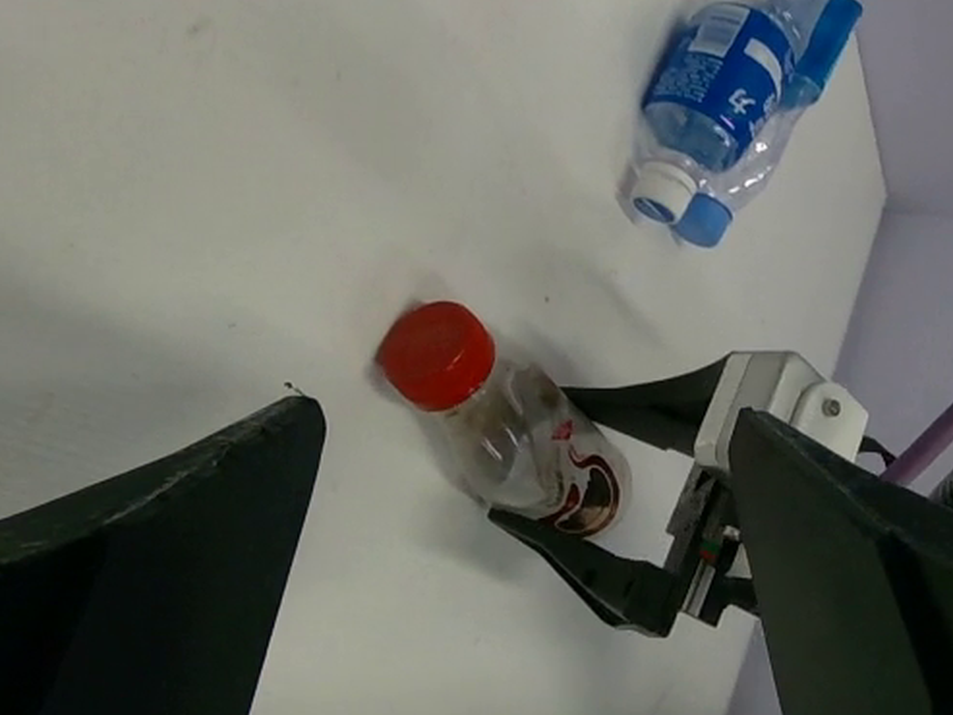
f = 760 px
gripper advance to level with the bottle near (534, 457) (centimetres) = 8.3
